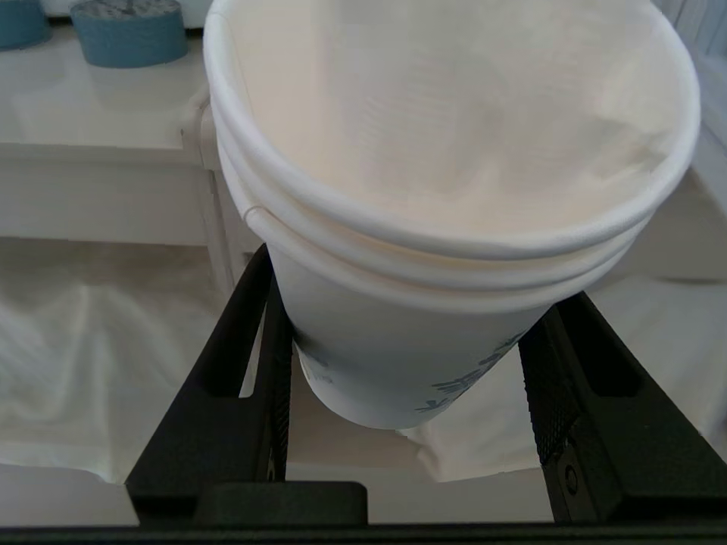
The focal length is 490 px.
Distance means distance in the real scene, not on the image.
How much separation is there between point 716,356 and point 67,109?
0.827m

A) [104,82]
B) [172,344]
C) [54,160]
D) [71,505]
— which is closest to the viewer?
[54,160]

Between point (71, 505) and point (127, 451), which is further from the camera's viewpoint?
point (71, 505)

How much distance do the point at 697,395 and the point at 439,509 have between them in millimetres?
417

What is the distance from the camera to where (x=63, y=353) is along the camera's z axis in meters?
0.705

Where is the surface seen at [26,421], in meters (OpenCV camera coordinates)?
(-0.513, 0.227, 0.745)

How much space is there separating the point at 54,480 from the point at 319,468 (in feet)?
1.493

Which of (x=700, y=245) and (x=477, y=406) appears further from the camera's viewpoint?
(x=477, y=406)

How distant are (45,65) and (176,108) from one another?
22.0cm

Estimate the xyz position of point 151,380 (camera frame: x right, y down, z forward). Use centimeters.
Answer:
(-30.8, 15.6, 71.5)

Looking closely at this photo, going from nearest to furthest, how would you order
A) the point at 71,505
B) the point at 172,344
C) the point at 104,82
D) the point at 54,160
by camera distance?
the point at 54,160 → the point at 104,82 → the point at 172,344 → the point at 71,505

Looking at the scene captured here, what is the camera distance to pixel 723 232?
423 millimetres

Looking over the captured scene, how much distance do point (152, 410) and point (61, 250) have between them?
0.908ft

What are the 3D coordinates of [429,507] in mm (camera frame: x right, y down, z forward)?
(106, 372, 781)

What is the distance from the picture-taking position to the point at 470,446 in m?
0.719

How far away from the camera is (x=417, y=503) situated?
2.556ft

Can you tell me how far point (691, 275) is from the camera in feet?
1.509

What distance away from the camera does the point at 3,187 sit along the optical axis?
438mm

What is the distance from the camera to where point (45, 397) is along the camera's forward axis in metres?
0.736

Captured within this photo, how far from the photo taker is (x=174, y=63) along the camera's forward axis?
56.1 cm

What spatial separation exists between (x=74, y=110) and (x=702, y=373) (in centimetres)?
83.4

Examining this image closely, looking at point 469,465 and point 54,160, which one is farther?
point 469,465

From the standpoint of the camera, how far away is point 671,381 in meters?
0.700
